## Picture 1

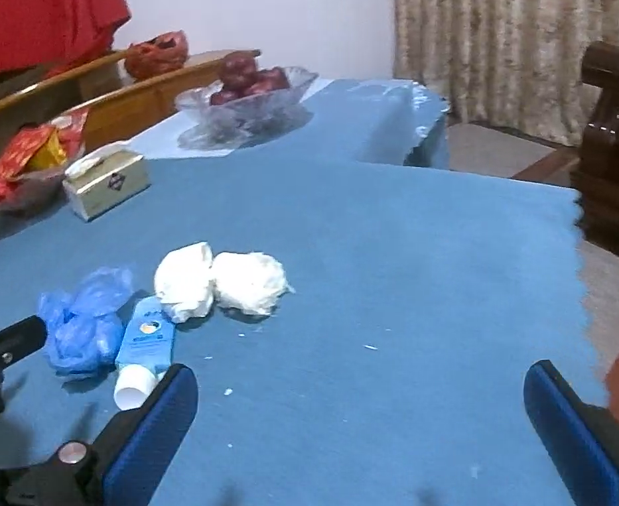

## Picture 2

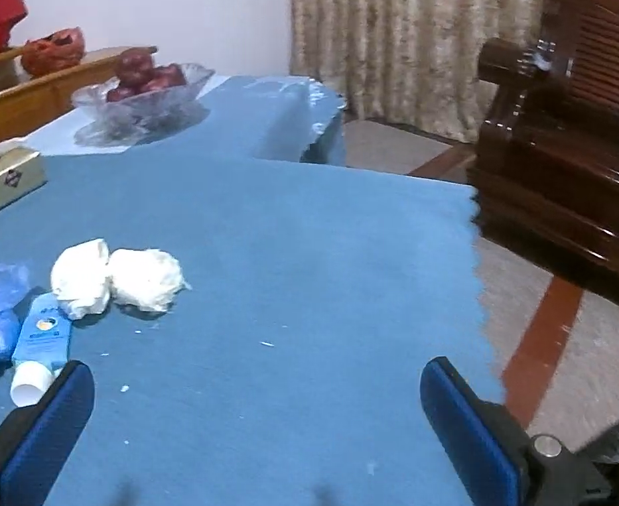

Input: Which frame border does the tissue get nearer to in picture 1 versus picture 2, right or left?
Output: right
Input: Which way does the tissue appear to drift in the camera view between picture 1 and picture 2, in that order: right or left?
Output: left
